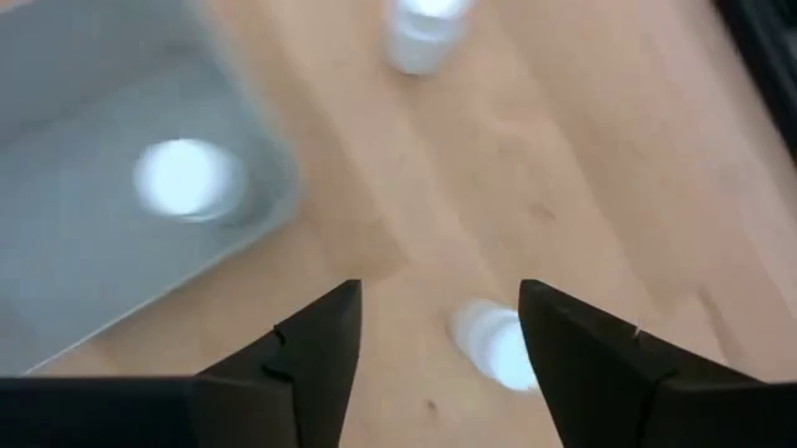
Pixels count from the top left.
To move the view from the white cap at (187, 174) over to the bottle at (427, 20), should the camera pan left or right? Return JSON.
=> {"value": "right"}
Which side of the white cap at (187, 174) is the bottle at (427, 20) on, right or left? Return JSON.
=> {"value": "right"}
